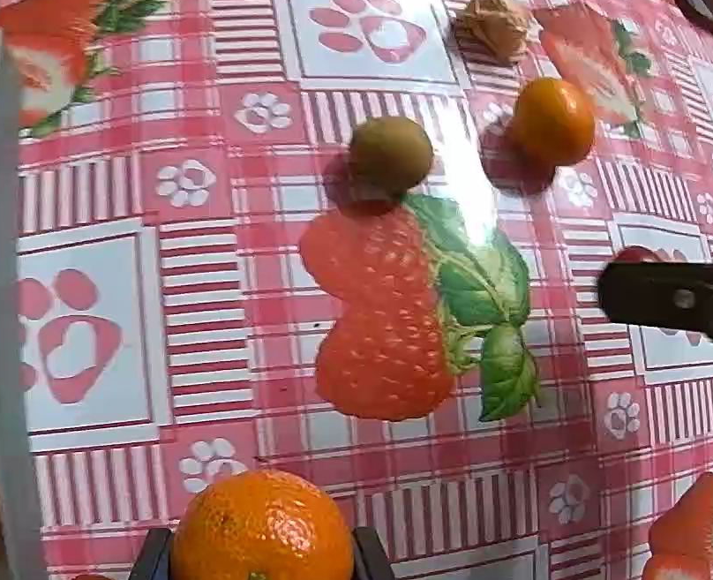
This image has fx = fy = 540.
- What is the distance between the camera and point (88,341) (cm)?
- 17.0 cm
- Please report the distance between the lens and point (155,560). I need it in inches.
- 3.6 in
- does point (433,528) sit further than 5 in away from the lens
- yes
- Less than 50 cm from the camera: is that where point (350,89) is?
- yes
